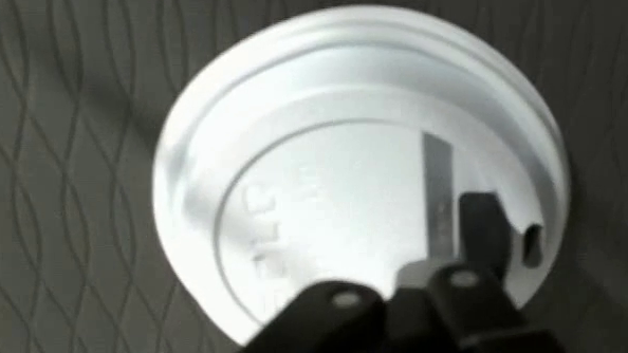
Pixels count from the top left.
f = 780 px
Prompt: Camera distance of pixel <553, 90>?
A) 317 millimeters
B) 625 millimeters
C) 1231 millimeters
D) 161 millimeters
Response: D

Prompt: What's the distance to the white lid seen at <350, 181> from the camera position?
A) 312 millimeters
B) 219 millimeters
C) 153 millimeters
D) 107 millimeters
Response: C

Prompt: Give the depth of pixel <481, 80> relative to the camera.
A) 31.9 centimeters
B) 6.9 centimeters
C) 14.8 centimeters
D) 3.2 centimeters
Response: C

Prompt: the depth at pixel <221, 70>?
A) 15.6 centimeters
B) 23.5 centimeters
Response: A

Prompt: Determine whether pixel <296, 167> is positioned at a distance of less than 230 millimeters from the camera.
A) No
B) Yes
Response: B

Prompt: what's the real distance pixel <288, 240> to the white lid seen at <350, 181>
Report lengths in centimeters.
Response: 1.9 centimeters.

